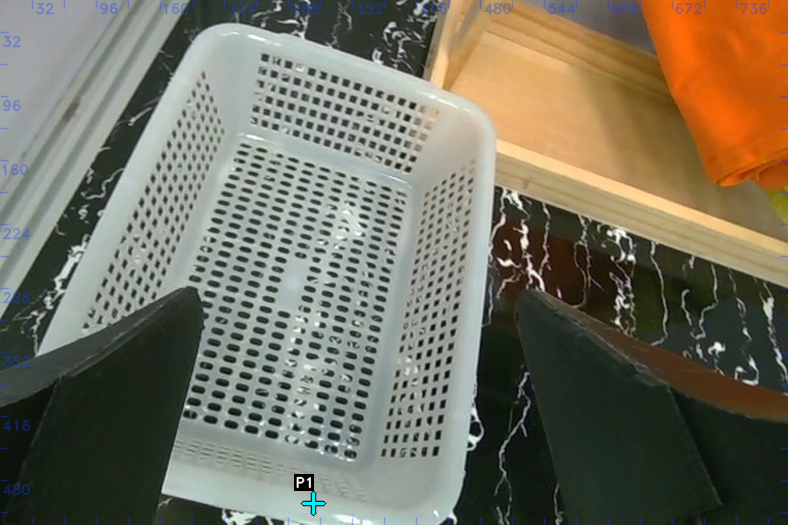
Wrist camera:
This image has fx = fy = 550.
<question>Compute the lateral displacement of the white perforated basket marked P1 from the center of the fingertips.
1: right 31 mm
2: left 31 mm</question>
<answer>2</answer>
